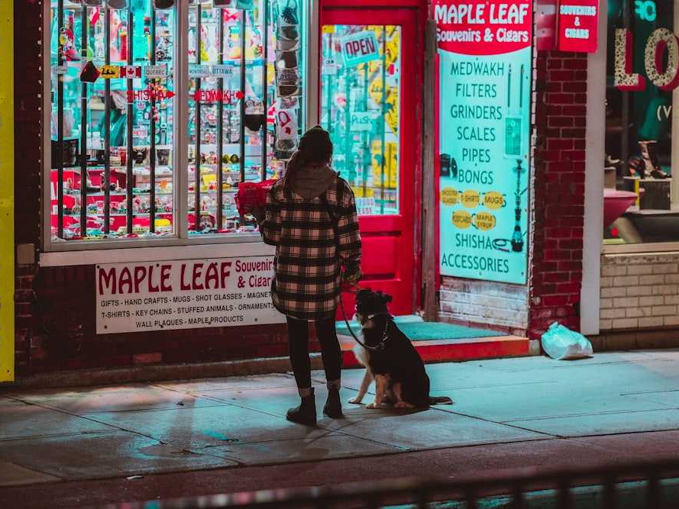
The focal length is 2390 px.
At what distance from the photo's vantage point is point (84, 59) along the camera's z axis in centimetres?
1762

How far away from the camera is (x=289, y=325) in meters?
15.7

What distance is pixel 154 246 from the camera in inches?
711

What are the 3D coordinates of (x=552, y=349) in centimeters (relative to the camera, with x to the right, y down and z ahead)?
(182, 81, 2043)

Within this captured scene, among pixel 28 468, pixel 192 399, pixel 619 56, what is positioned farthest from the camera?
pixel 619 56

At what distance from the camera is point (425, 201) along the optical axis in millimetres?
21551

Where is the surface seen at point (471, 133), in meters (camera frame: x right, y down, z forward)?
(1.15, -1.05, 20.88)

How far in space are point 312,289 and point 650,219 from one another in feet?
23.4

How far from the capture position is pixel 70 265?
17.3 m

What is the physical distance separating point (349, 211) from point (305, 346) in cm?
94

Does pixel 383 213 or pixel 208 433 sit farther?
pixel 383 213

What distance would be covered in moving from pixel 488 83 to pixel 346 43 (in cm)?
137

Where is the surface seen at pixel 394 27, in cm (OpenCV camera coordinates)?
(49, -202, 2117)

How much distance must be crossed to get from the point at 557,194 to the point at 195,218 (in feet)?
11.3

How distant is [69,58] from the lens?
1748cm

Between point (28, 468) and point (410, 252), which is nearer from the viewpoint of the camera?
point (28, 468)

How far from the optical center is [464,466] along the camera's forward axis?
13636mm

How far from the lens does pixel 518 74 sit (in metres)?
20.2

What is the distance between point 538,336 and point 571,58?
2.42 m

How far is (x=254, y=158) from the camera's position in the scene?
62.8ft

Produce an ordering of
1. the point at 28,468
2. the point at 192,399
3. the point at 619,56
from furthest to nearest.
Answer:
the point at 619,56, the point at 192,399, the point at 28,468

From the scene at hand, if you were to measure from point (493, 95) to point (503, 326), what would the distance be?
2.04 metres

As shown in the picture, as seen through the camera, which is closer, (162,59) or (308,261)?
(308,261)
